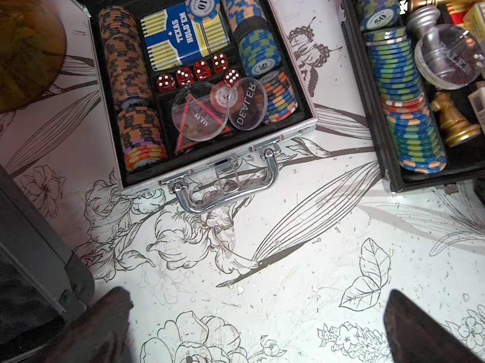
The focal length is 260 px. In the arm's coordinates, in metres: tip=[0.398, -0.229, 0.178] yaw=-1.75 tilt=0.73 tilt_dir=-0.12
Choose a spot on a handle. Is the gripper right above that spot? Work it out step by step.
Handle: pixel (196, 207)
Going straight down, the gripper lands at: (266, 258)
Gap right in the image ~ -0.069 m
Gap up in the image ~ 0.045 m
Image right, in the arm's axes = (cos(yaw), sin(yaw)) = (cos(-1.75), sin(-1.75)) = (-0.178, -0.984)
Image up, in the arm's axes = (-sin(yaw), cos(yaw)) = (0.984, -0.178)
Move = gap right * image right + gap up * image up = -0.069 * (-0.178, -0.984) + 0.045 * (0.984, -0.178) = (0.057, 0.060) m
Target = tip + move = (0.398, -0.229) + (0.057, 0.060) = (0.455, -0.169) m
Length of the move = sqrt(0.057**2 + 0.060**2) = 0.083 m
Lined up (within 0.02 m)? 0.083 >= 0.02, so no
